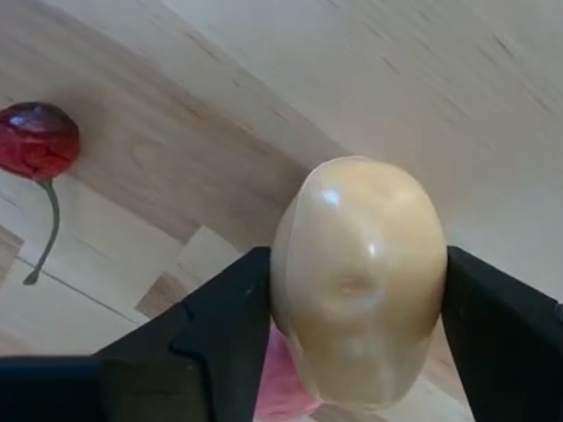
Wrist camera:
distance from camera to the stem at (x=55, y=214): 13.2 centimetres
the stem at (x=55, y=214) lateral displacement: 9.0 centimetres to the left
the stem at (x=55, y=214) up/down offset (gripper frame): 0.4 centimetres up
